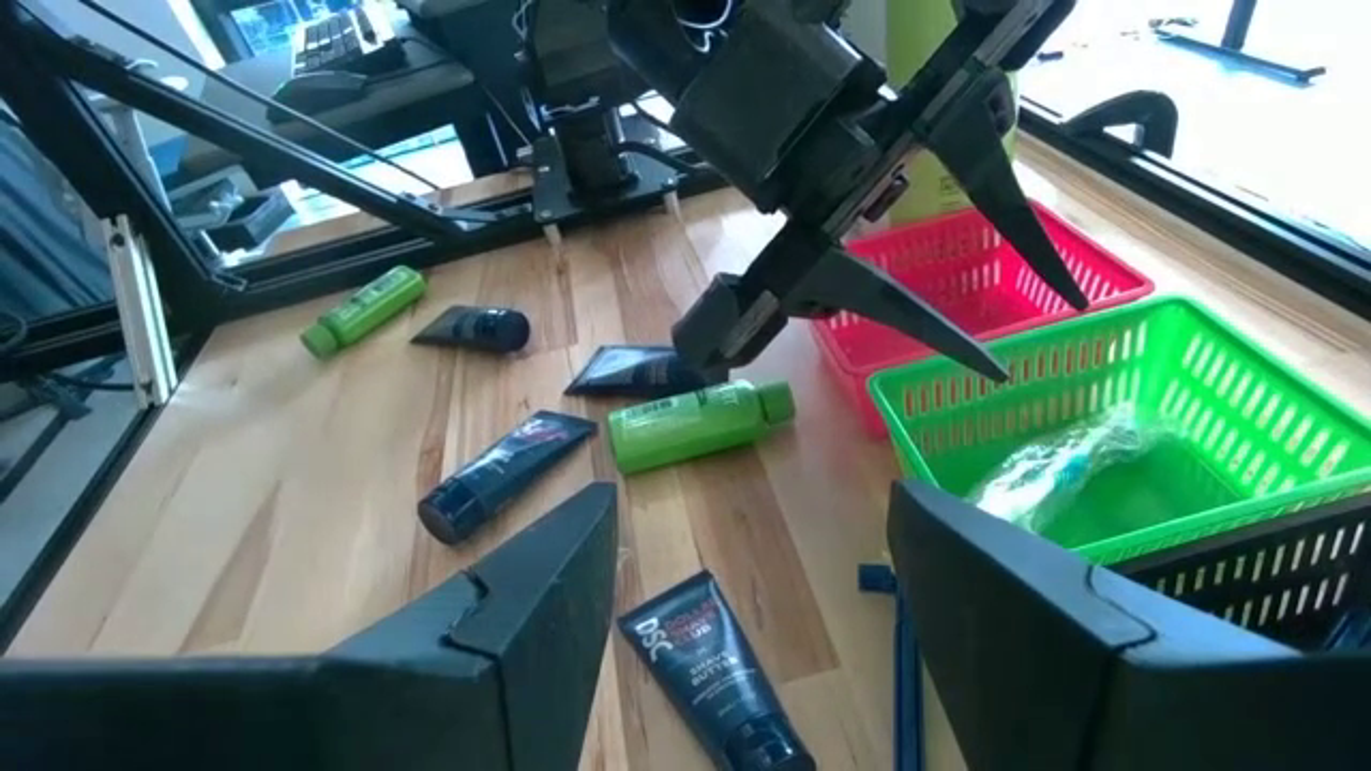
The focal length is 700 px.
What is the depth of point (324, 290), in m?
0.591
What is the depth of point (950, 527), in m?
0.086
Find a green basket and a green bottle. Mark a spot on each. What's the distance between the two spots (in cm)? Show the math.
Green basket: at (1269, 457), depth ≈ 27.5 cm
Green bottle: at (673, 429), depth ≈ 35.5 cm
Difference across the image ≈ 24.0 cm
Depth difference = 35.5 − 27.5 = 8.0 cm
Straight-line distance = √(difference across the image² + depth difference²) = √(24.0² + 8.0²) = 25.3 cm
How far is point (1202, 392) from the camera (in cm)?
30.0
